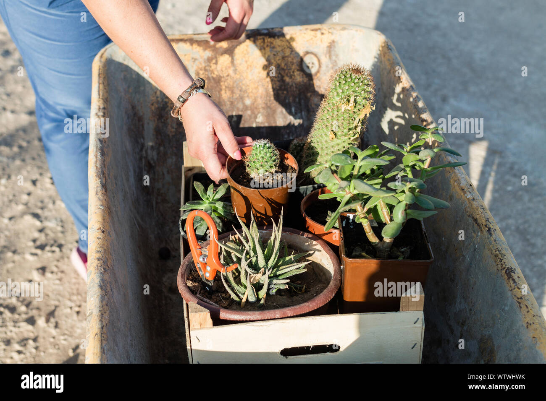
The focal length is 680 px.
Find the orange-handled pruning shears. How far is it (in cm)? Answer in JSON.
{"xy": [212, 255], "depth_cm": 85.6}
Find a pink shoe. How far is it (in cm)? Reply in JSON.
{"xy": [80, 262], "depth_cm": 137.9}
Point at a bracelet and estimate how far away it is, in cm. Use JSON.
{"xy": [187, 95], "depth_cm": 91.2}
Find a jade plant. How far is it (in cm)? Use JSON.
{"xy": [373, 185], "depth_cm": 89.0}
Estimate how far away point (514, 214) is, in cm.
156.5
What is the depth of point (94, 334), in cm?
75.1
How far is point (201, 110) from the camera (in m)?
0.913
